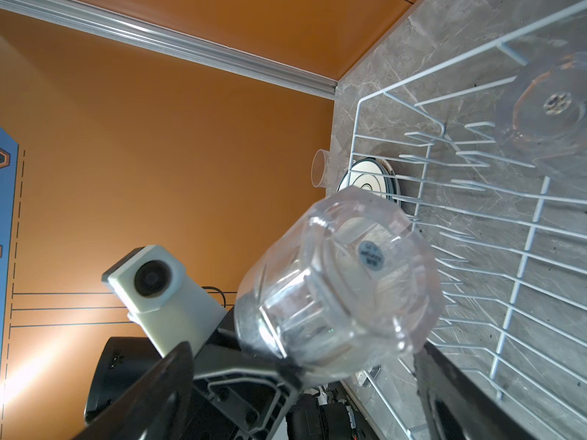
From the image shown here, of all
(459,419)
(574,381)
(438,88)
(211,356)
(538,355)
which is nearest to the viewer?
(459,419)

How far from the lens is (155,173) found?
676 millimetres

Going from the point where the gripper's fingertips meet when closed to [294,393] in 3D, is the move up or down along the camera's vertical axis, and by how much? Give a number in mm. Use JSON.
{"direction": "down", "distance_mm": 27}

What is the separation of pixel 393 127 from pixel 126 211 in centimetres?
67.4

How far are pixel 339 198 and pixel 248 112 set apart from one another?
70.6cm

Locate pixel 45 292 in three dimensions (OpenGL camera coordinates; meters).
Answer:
(-0.603, -0.164, -0.632)

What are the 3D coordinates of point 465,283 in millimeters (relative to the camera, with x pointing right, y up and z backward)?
(216, -75, -304)

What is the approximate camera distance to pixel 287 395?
12.1 centimetres

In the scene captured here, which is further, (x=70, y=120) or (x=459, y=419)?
(x=70, y=120)

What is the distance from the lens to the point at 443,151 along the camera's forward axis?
0.349 meters

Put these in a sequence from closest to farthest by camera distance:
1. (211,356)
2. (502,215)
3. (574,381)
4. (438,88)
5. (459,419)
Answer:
1. (459,419)
2. (211,356)
3. (574,381)
4. (502,215)
5. (438,88)

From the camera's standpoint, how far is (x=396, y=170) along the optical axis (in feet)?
1.455

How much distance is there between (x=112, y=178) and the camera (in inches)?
25.60

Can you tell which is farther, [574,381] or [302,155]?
[302,155]

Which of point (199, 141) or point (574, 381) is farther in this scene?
point (199, 141)

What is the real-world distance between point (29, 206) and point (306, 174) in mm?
702

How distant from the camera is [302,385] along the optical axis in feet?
0.382

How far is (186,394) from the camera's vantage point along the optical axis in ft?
0.305

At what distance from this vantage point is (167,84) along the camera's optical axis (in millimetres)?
667

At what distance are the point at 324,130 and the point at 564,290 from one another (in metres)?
0.690

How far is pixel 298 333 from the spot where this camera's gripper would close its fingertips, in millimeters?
12

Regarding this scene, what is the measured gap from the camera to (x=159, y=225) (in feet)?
2.259

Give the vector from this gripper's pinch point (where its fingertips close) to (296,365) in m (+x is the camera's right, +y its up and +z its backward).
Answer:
(-0.001, -0.014, -0.019)

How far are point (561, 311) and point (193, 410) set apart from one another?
310mm

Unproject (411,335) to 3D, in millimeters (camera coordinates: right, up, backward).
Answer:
(42, -38, -87)

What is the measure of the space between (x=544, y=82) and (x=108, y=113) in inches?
31.98

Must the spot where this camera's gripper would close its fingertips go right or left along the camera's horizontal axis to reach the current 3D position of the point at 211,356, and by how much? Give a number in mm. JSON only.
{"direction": "left", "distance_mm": 50}
